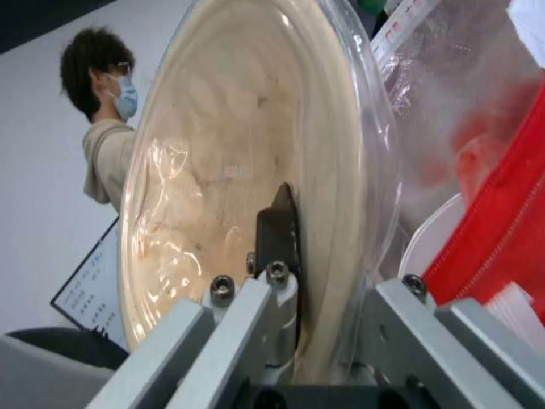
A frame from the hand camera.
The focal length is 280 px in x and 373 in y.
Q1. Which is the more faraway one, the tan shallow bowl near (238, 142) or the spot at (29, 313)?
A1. The spot at (29, 313).

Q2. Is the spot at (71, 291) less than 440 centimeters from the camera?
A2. Yes.

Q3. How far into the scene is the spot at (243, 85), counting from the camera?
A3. 16.6 centimeters.

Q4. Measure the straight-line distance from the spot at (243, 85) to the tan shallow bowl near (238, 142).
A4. 3.0 centimeters.

